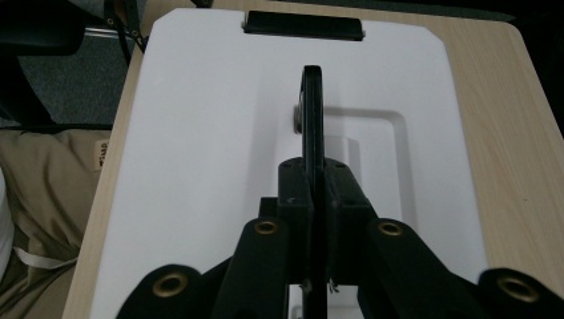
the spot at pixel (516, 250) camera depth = 0.339m.
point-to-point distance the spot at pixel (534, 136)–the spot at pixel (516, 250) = 0.173m.
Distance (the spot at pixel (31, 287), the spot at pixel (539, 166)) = 0.686m.
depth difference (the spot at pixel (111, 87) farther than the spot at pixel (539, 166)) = 0.738m.
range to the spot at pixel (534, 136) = 0.404m.
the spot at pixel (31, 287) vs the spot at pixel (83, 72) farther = The spot at pixel (83, 72).
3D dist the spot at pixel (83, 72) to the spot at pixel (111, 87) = 0.136m.
